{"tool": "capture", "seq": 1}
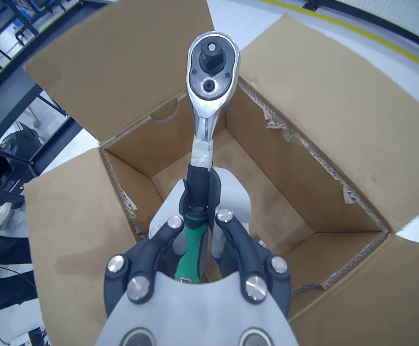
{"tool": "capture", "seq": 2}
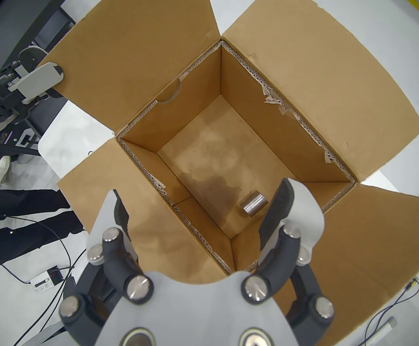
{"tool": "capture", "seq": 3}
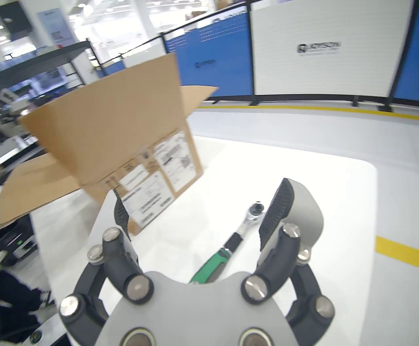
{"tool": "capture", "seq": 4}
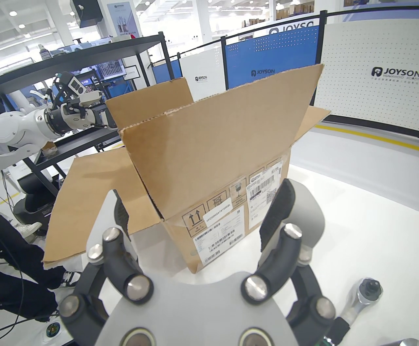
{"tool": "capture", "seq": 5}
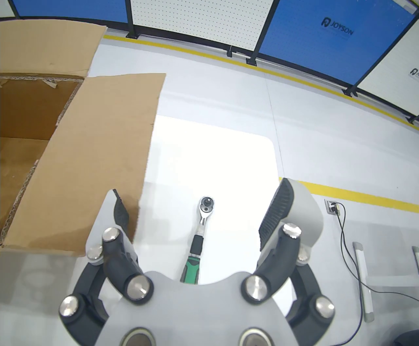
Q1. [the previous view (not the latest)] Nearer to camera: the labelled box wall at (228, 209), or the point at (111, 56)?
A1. the labelled box wall at (228, 209)

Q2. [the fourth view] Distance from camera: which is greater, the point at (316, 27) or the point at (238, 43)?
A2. the point at (238, 43)

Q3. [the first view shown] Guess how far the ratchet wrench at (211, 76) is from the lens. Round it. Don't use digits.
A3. eleven centimetres

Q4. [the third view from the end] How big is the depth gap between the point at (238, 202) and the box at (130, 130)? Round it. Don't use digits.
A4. eight centimetres

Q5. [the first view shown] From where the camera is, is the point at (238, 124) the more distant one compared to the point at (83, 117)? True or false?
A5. true

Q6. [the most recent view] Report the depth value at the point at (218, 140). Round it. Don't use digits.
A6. forty-one centimetres

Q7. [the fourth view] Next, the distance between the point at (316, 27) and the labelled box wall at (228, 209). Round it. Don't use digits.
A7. two hundred forty-one centimetres

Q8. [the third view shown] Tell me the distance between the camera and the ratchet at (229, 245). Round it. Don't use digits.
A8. twenty-seven centimetres

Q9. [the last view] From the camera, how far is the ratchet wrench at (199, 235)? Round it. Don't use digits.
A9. twenty-nine centimetres

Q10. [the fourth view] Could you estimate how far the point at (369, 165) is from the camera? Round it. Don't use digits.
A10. one hundred twenty-five centimetres

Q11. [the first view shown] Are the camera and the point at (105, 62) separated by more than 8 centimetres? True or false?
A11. true

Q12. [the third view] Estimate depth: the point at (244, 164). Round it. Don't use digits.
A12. forty-three centimetres

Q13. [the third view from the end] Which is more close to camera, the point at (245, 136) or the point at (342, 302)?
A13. the point at (342, 302)

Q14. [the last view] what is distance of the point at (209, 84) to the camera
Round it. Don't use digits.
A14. one hundred sixty centimetres

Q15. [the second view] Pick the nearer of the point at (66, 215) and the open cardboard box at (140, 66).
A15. the open cardboard box at (140, 66)

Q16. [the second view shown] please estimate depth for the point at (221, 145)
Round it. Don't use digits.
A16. forty centimetres

